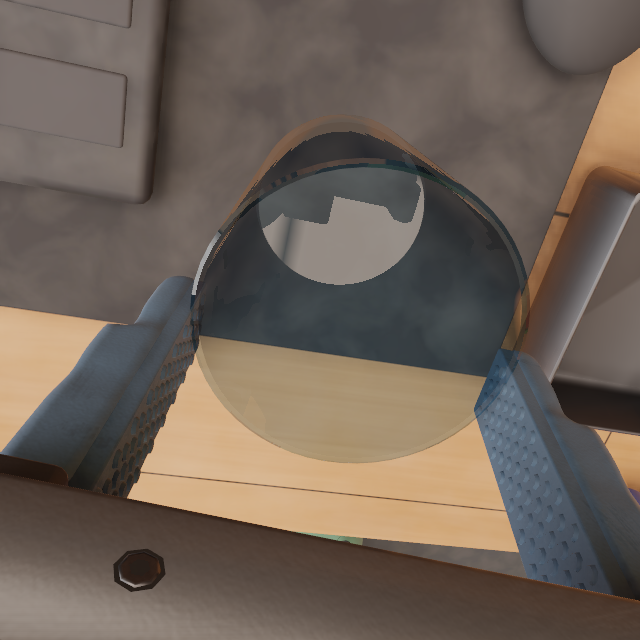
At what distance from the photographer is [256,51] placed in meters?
0.298

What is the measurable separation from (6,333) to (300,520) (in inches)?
9.90

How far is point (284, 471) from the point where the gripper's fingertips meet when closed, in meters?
0.307

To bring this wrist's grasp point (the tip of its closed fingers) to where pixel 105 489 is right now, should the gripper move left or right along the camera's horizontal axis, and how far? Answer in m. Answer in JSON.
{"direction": "left", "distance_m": 0.038}

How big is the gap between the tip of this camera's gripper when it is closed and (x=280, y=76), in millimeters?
203

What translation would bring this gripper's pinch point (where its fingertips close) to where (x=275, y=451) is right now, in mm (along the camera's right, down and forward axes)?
(-39, 88, 278)

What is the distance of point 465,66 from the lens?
0.310 m

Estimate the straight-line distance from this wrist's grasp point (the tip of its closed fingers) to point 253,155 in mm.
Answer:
199

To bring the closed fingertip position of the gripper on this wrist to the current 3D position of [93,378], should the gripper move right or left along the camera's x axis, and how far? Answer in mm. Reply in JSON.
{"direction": "left", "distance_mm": 45}

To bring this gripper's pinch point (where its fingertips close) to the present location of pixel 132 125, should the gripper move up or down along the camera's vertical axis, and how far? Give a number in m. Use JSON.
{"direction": "up", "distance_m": 0.103}

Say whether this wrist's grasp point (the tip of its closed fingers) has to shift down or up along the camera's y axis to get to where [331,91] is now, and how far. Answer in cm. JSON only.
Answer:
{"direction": "up", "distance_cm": 12.7}

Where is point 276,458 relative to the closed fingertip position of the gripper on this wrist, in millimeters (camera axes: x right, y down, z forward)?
(-38, 94, 281)

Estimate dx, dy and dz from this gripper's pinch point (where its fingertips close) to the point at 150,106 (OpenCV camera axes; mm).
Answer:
(-90, -112, 138)

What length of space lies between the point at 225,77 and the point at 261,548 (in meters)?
0.286

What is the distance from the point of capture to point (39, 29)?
0.270m

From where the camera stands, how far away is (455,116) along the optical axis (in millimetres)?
321

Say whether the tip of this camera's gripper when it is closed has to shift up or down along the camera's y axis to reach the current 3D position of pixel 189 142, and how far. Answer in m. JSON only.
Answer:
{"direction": "up", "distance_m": 0.102}

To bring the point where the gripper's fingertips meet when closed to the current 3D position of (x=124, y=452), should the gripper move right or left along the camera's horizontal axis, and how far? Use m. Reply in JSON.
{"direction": "left", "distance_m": 0.038}

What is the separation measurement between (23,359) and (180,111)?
19.2cm

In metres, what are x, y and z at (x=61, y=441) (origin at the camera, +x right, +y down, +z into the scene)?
(-0.037, 0.018, 0.086)
